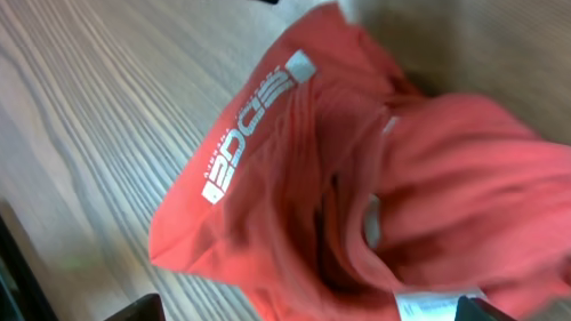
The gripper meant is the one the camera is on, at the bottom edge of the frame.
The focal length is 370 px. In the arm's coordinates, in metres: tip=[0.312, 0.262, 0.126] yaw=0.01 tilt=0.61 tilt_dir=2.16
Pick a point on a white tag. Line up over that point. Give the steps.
White tag: at (427, 309)
Going straight down, the gripper lands at: (369, 275)
Offset right in the picture ≈ 0.022 m
Offset up in the picture ≈ -0.013 m
Picture right, in the arm's axes = (cos(yaw), sin(yaw)) = (cos(0.01), sin(0.01)) = (1.000, 0.010)
Picture up, in the arm's axes = (-sin(yaw), cos(yaw)) = (-0.010, 1.000)
Move = offset right × picture right + offset up × picture up = 0.022 × (1.000, 0.010) + (-0.013) × (-0.010, 1.000) = (0.022, -0.013) m
Goal = tip + move = (0.312, 0.262) + (0.022, -0.013) = (0.334, 0.249) m
Length of the move = √(0.022² + (-0.013)²) = 0.026 m
Lined up already (within 0.02 m)? 0.026 ≥ 0.02, so no
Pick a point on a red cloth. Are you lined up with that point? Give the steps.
Red cloth: at (500, 202)
Going straight down, the gripper lands at: (369, 275)
Offset right in the picture ≈ 0.049 m
Offset up in the picture ≈ 0.030 m
Picture right, in the arm's axes = (cos(yaw), sin(yaw)) = (cos(0.01), sin(0.01)) = (1.000, 0.010)
Picture up, in the arm's axes = (-sin(yaw), cos(yaw)) = (-0.010, 1.000)
Move = offset right × picture right + offset up × picture up = 0.049 × (1.000, 0.010) + 0.030 × (-0.010, 1.000) = (0.049, 0.030) m
Goal = tip + move = (0.312, 0.262) + (0.049, 0.030) = (0.361, 0.292) m
Length of the move = √(0.049² + 0.030²) = 0.057 m
Lined up (within 0.02 m)? 0.057 ≥ 0.02, so no
